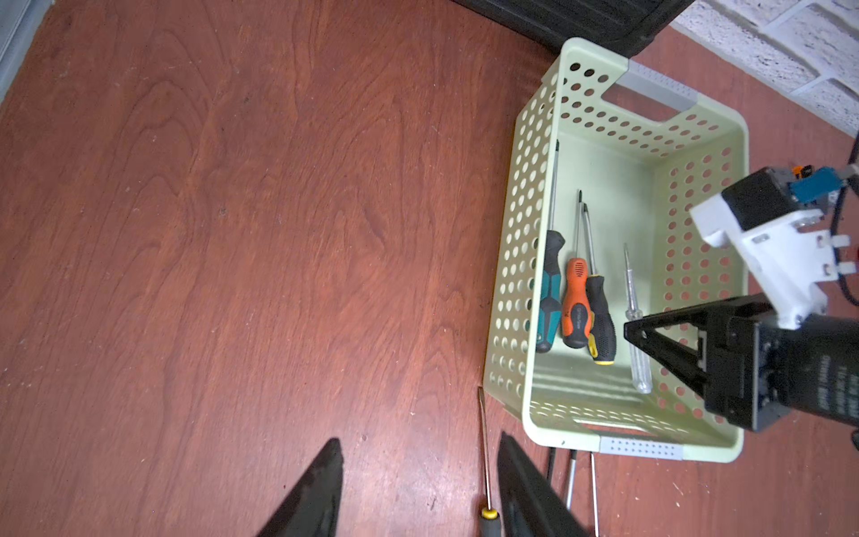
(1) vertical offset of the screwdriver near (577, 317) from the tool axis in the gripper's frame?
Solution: The gripper should go 8.1 cm down.
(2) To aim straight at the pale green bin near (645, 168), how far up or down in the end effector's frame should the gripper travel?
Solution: 2.9 cm up in the tool frame.
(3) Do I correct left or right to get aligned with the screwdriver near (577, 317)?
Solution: Right.
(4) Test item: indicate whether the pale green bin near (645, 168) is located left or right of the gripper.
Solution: Right, as far as I can tell.
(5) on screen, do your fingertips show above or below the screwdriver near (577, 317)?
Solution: In the photo, the fingertips are below the screwdriver near (577, 317).
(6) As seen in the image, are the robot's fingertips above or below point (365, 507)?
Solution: In the image, the robot's fingertips are above point (365, 507).
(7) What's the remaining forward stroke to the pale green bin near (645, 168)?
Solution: 31.1 cm along the approach axis.
